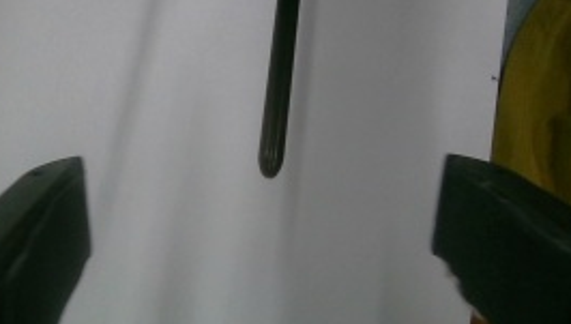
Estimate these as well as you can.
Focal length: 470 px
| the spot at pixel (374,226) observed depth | 19 cm |
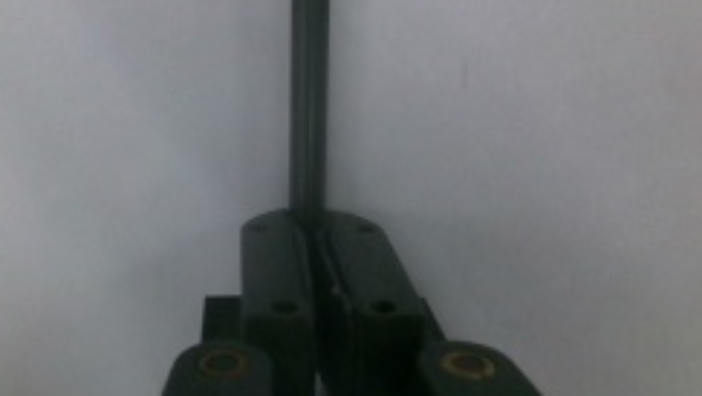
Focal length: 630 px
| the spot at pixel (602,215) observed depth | 11 cm |
